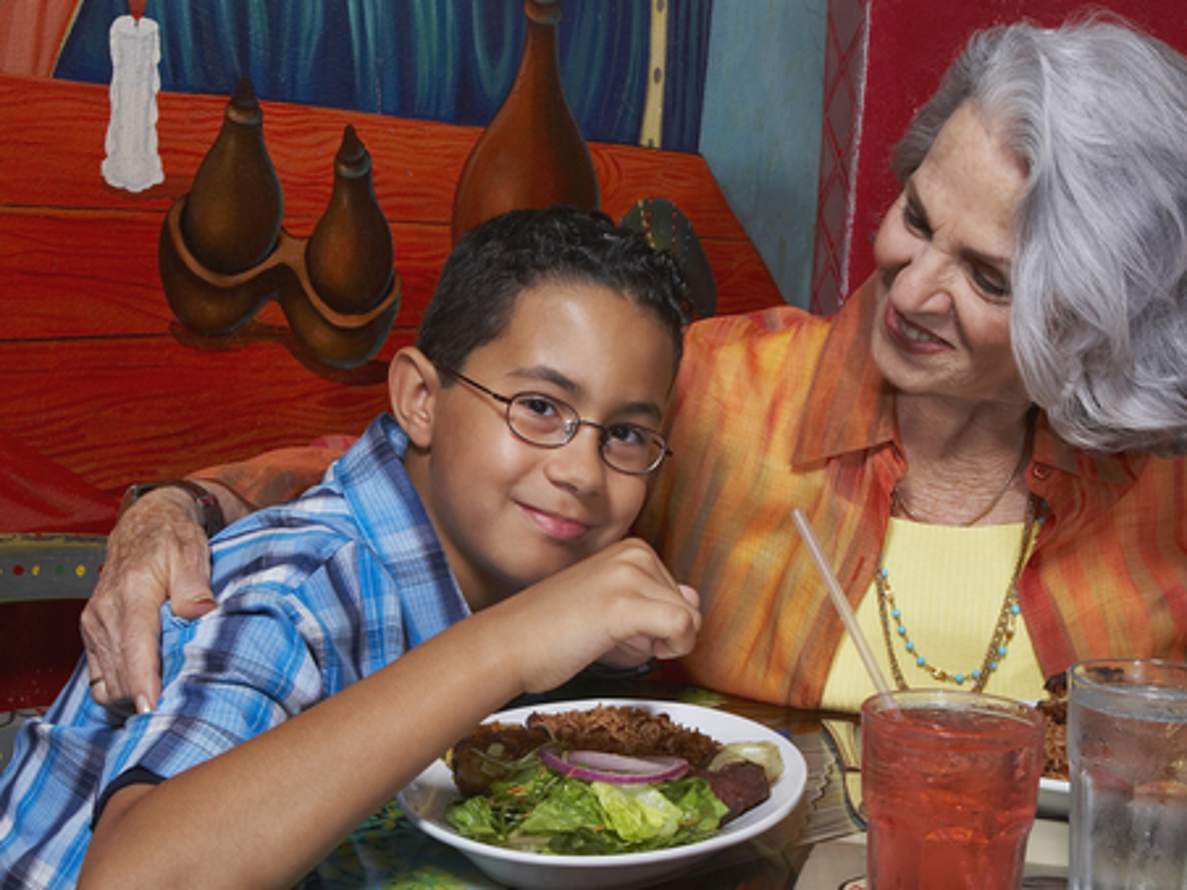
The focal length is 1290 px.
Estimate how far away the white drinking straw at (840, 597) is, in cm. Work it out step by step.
Endpoints: (794, 510), (888, 699)
Real span ≈ 17.6 cm
Apparent span = √((888 − 794)² + (699 − 510)²) = 211 px
Depth = focal length × real span ÷ apparent span = 1290 × 17.6 ÷ 211 = 107.6 cm
